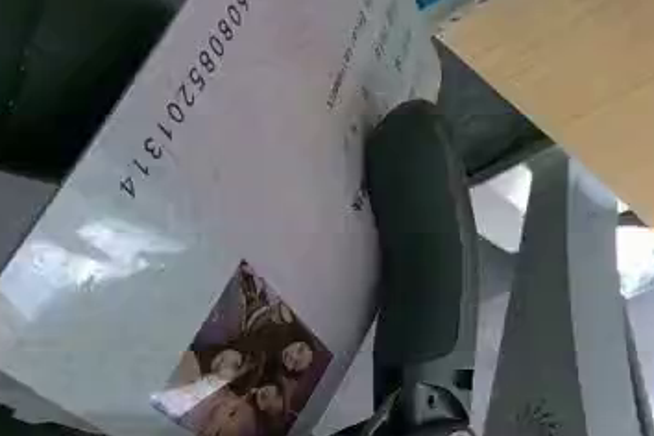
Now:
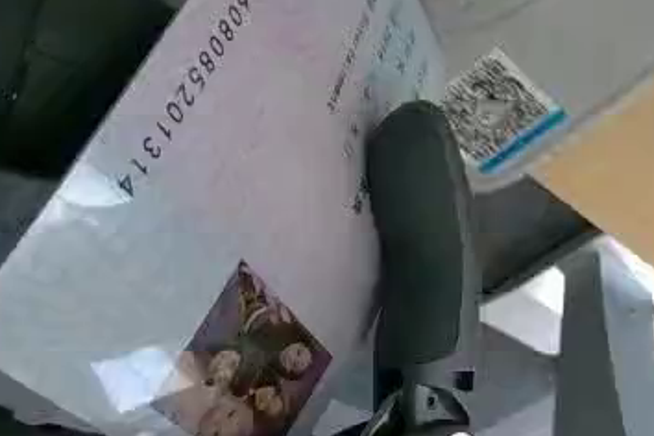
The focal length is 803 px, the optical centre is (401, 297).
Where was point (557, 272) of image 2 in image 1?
[524, 169]
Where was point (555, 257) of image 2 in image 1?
[522, 156]
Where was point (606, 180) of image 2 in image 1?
[522, 62]
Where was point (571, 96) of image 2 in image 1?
out of view
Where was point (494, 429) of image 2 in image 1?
hidden
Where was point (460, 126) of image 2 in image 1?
out of view
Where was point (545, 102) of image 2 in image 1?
out of view
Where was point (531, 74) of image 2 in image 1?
out of view
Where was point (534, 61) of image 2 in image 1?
out of view
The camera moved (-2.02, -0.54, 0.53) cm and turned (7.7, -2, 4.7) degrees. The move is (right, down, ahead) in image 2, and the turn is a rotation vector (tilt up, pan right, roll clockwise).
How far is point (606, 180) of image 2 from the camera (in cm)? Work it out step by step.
Match in image 1: (522, 62)
Lens distortion: small
Corrected for the turn = (522, 62) rotated by (-7.7, 2, -4.7) degrees = (532, 164)
Parallax in x = 532 - 606 = -74 px
Pixels from centre = 532 - 401 = 131 px
Depth = (focal length * move right - pixels from centre * move ahead) / parallax = (803 * (-2.02) - 131 * 0.53) / (-74) = (-1622.06 - 69.43) / (-74) = -1691.49 / (-74) = 22.9 cm
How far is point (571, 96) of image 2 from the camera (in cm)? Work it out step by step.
Match in image 1: out of view, so can't triangulate
Estimated depth ~ 16.0 cm
